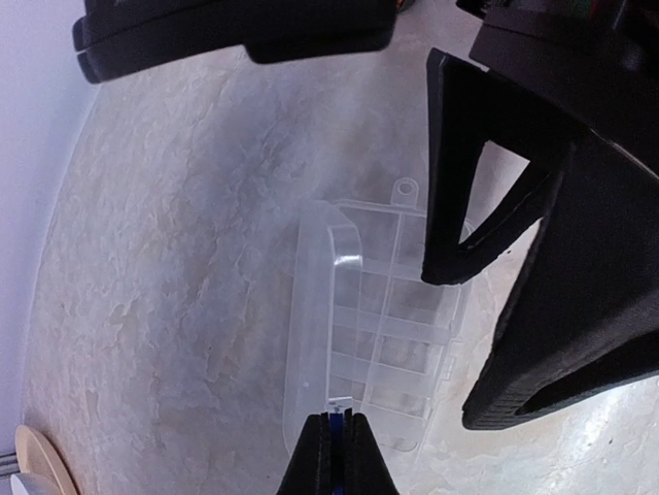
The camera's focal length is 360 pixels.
The additional distance from the camera to the point at column 346, row 354, beyond the point at column 536, row 108, is 4.0 in.
The additional distance from the camera to the point at column 425, row 335, beyond the point at column 529, row 414, is 4.0 in.
The additional distance from the camera to the point at column 240, row 236, beyond the point at column 499, row 174, is 2.3 in.
The distance of the point at column 240, row 236 from the point at column 536, row 108 is about 7.2 in.
The vector from the point at column 425, row 335 to the point at column 346, row 354 has a length of 1.8 in.
Seen from the camera, the point at column 405, row 170 lies at a depth of 7.4 in.
A straight line from the point at column 405, row 170 to the point at column 499, row 174 would be 2.0 in long.
